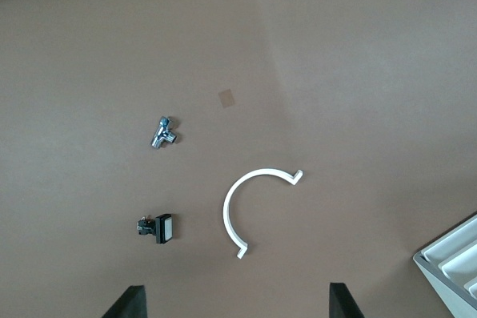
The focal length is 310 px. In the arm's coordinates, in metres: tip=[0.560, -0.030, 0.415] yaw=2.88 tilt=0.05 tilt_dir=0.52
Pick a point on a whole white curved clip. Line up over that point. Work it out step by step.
Whole white curved clip: at (264, 171)
Spot straight below the gripper: (260, 179)
Error right in the image ~ 0.008 m
Error up in the image ~ 0.014 m
Image right, in the arm's axes = (cos(yaw), sin(yaw)) = (cos(2.88), sin(2.88)) = (-0.966, 0.259)
Image up, in the arm's axes = (-sin(yaw), cos(yaw)) = (-0.259, -0.966)
Move = error right * image right + error up * image up = 0.008 * (-0.966, 0.259) + 0.014 * (-0.259, -0.966) = (-0.011, -0.011) m
New position = tip + move = (0.560, -0.030) + (-0.011, -0.011) = (0.549, -0.041) m
Distance to move = sqrt((-0.011)**2 + (-0.011)**2) = 0.016 m
Lined up before moving (within 0.02 m)? 0.016 < 0.02, so yes
